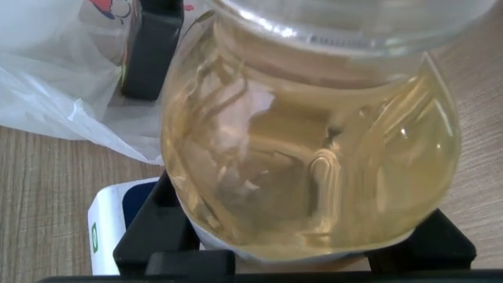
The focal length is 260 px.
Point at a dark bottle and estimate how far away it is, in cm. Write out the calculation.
Location: (158, 14)
Edges: (127, 44), (174, 52)
Span in the image = sqrt((174 - 127)^2 + (52 - 44)^2) = 48 px
Real span ≈ 3.8 cm
Distance from the camera = focal length * real span / span in the image = 260 * 3.8 / 48 = 20.6 cm
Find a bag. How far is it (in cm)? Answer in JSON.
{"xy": [64, 102], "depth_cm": 15.2}
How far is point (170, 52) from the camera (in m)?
0.214
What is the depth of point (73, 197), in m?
0.183
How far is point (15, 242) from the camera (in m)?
0.156
